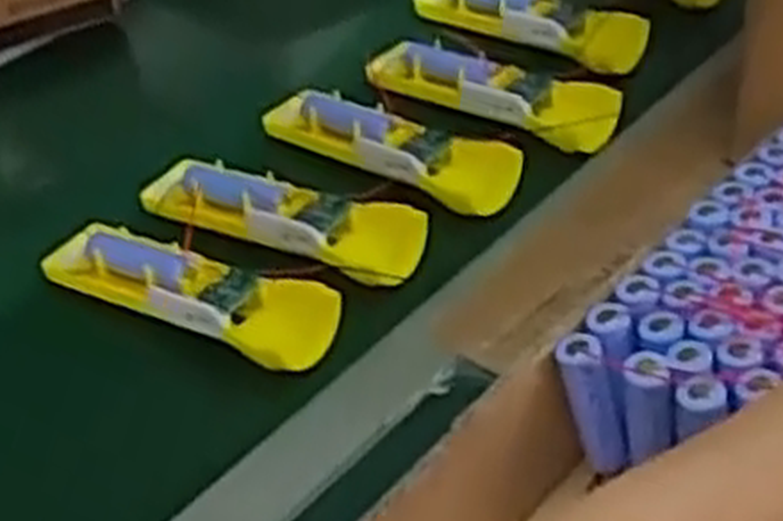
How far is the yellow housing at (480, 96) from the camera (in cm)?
74.7
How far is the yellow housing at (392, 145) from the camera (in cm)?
70.8
